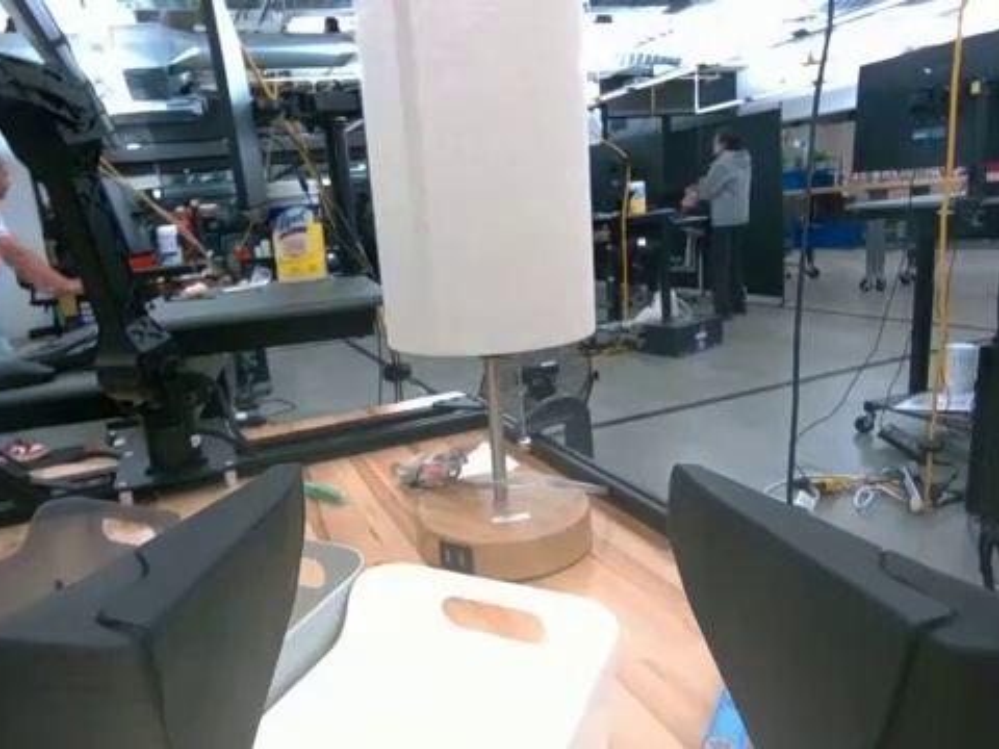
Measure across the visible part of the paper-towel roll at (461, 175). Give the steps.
Real size ≈ 13.9 cm
Opposite edges: (371, 180), (587, 169)
Size in pixels = √((587 − 371)² + (180 − 169)²) = 216 px
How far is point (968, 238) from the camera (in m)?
2.493
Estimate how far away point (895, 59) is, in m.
2.605
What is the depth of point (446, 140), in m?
0.398
